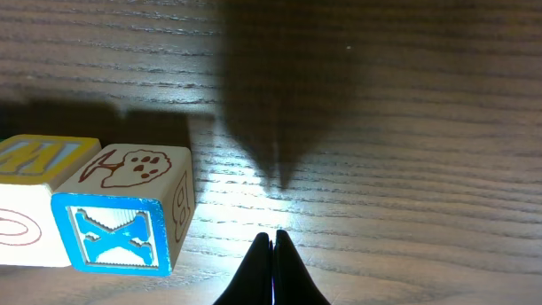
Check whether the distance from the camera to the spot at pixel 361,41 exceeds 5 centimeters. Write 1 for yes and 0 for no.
1

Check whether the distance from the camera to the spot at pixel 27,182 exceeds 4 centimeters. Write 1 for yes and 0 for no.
1

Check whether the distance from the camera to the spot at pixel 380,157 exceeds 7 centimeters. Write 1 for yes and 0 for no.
1

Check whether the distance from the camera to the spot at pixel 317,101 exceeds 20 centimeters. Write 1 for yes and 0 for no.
0

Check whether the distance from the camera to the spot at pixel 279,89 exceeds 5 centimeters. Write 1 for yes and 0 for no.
1

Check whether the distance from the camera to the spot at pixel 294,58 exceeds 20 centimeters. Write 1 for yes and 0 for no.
0

